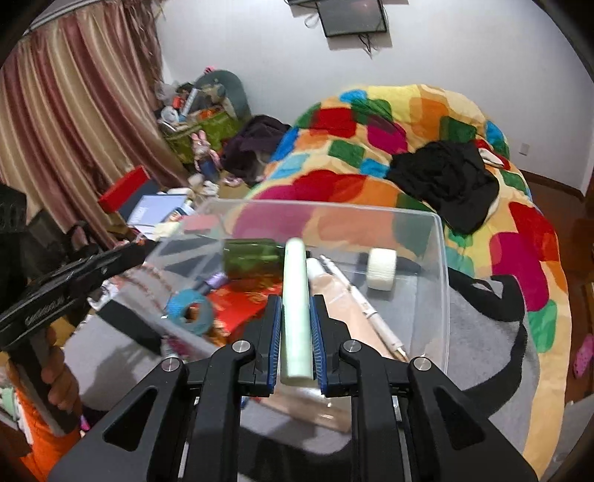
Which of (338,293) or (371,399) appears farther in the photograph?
(338,293)

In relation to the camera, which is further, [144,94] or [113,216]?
[144,94]

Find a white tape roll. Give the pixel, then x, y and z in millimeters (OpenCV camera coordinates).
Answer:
(381,269), at (79, 20, 189)

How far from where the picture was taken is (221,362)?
6.9 centimetres

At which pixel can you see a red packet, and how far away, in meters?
(245, 300), 0.215 meters

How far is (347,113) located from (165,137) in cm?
166.7

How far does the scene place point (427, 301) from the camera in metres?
0.157

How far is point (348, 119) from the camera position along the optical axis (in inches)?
25.36

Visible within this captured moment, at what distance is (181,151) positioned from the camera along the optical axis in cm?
166.1

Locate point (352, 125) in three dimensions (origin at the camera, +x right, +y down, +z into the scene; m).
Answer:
(0.191, -0.381, 0.638)

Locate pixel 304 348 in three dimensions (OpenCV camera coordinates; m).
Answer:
(0.006, 0.048, 0.100)

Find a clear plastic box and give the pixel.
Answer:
(442, 267)

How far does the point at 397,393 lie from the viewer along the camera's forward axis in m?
0.061

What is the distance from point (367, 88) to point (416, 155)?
1.179 feet

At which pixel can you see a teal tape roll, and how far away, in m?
(190, 312), 0.169 m

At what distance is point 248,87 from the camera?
1490mm

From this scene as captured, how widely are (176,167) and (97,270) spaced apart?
192.8 centimetres

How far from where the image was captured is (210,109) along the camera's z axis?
146.6cm

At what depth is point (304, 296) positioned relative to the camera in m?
0.130

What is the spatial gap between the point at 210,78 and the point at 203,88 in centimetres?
10.5

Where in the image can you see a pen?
(368, 308)

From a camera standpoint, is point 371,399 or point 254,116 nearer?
point 371,399

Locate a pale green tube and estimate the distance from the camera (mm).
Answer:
(296,297), 127 mm
